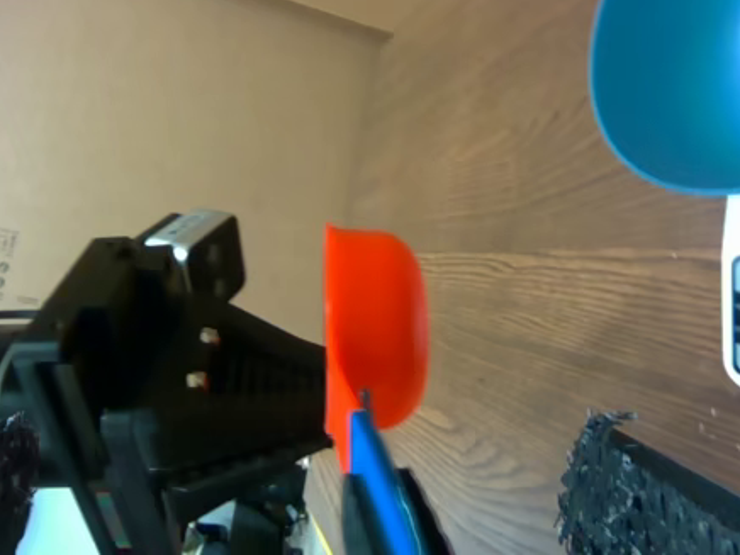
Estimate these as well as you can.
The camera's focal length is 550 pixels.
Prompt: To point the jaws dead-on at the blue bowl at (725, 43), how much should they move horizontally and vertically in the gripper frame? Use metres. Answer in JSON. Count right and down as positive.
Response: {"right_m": 0.195, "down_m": -0.052}

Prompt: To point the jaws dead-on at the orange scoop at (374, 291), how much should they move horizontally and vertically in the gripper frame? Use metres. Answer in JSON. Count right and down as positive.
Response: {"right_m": 0.017, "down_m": -0.002}

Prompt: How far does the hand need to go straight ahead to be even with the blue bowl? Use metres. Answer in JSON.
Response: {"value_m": 0.203}

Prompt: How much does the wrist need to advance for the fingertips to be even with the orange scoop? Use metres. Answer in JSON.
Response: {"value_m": 0.052}

